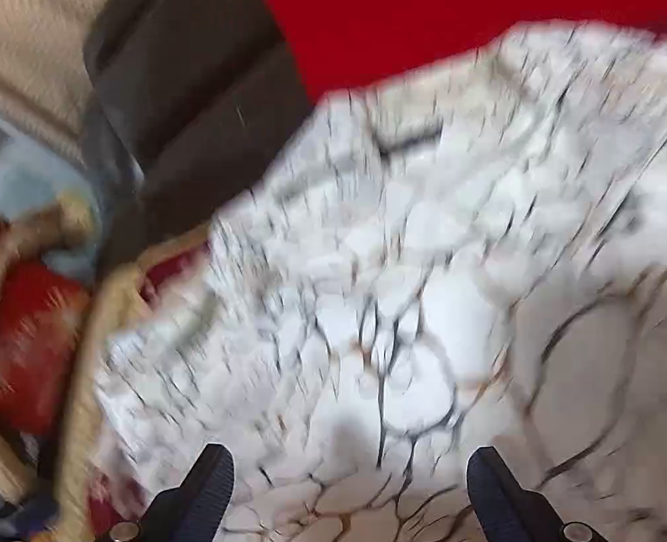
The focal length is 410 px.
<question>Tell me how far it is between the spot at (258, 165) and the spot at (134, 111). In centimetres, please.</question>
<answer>Estimated: 35.7 cm.</answer>
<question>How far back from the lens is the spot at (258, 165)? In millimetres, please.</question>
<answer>510 mm or so.</answer>
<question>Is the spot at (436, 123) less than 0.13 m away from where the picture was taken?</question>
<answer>No.</answer>
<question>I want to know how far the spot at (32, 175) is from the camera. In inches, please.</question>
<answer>34.9 in, roughly.</answer>
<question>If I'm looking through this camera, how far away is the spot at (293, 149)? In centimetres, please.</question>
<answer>Looks like 33.8 cm.</answer>
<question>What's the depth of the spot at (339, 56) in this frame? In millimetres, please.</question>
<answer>I'd estimate 389 mm.</answer>
